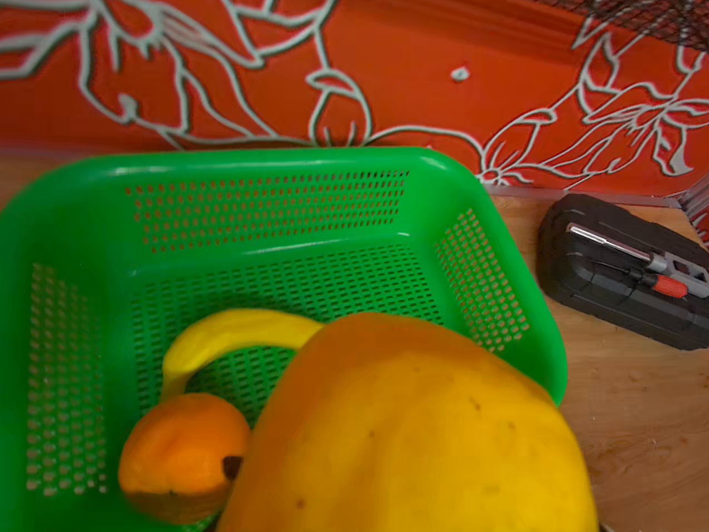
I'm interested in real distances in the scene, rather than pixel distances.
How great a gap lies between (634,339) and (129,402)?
552 mm

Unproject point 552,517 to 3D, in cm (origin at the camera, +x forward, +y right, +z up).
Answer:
(5.3, 3.0, -3.6)

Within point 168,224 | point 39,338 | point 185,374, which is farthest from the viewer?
point 168,224

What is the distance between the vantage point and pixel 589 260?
0.401m

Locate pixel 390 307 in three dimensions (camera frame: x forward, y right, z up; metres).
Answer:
(0.389, 0.040, -0.041)

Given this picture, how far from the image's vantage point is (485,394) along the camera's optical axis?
0.205 ft

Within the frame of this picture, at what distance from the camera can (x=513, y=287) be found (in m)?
0.331

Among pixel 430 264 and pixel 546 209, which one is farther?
pixel 546 209

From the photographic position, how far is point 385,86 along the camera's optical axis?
0.411 meters

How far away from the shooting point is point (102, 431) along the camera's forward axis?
0.931 ft

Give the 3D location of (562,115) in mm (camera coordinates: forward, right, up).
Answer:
(469, 275, 185)

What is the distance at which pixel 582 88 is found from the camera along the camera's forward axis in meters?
0.439

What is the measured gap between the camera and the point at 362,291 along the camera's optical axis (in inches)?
15.58

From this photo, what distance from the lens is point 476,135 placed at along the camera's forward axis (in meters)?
0.481

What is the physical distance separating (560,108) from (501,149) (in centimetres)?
8.4

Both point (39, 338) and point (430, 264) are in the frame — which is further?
point (430, 264)

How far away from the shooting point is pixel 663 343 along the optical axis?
1.480ft

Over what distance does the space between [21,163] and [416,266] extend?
0.388 metres

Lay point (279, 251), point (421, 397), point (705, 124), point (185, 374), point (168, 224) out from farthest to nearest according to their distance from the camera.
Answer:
point (705, 124)
point (279, 251)
point (168, 224)
point (185, 374)
point (421, 397)

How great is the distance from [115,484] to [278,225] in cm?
22.4

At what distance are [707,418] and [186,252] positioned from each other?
0.617 meters

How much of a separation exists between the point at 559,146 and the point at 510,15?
0.220 m
